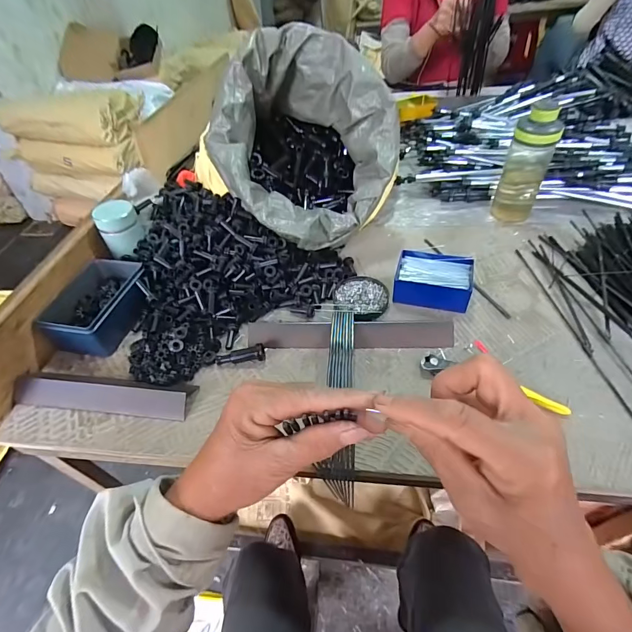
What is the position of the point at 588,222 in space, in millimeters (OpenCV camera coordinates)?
(475, -163, 637)

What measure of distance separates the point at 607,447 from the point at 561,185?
1.791ft

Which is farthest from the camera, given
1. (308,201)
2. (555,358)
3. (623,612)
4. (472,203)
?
(472,203)

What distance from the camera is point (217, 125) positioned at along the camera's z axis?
59.8cm

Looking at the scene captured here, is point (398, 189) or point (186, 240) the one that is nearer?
point (186, 240)

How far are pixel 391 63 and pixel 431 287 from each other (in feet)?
3.954

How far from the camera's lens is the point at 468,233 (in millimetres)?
684

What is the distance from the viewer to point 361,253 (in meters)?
0.663

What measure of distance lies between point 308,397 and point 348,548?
2.965ft

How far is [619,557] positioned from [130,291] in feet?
1.998

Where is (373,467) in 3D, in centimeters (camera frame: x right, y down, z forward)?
(6.2, 16.4, 39.6)

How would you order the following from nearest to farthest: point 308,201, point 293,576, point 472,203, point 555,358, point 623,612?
point 623,612
point 555,358
point 293,576
point 308,201
point 472,203

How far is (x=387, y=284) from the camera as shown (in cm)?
60.0

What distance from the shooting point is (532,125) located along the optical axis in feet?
1.975

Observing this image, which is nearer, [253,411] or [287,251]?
[253,411]

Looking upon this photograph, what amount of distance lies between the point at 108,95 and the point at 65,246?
6.533 feet

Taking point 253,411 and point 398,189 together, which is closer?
point 253,411

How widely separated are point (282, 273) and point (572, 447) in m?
0.433

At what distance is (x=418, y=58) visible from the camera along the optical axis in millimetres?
1222

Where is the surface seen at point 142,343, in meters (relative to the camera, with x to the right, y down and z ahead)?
(-0.247, 0.039, 0.521)

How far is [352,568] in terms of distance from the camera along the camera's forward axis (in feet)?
3.299

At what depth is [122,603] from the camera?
8.01 inches

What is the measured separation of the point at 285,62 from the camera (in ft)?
1.993
